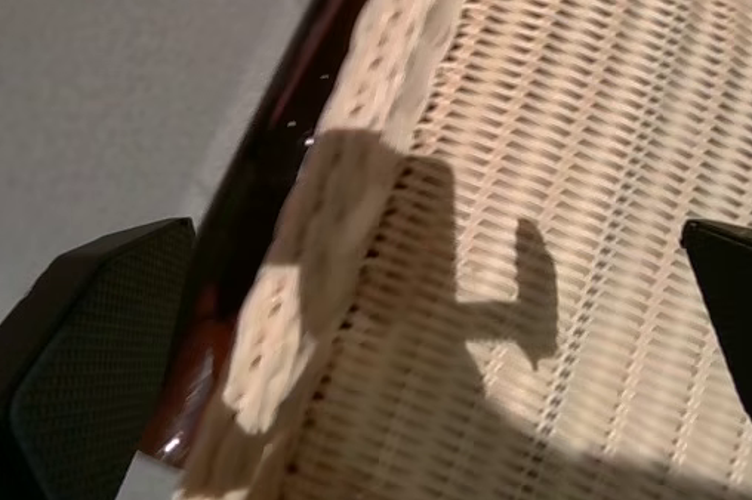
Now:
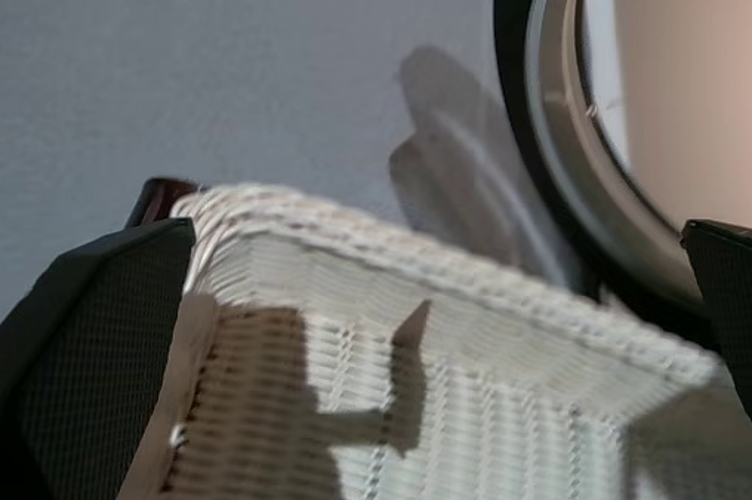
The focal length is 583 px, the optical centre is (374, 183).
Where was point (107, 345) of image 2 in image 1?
on the gripper
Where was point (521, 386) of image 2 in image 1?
out of view
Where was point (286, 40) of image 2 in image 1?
out of view
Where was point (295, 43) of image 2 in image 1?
out of view
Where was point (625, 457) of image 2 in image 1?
out of view
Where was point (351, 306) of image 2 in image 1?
out of view
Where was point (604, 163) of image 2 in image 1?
out of view
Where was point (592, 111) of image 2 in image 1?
out of view
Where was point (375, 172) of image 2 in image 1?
out of view
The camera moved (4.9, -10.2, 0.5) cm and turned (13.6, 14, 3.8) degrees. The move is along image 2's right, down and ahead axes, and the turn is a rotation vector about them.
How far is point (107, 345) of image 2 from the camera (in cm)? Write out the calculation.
Match in image 1: it moves with the camera, so can't triangulate
Estimated depth ≈ 7.9 cm
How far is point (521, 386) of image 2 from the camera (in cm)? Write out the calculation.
Match in image 1: out of view, so can't triangulate
Estimated depth ≈ 26.8 cm
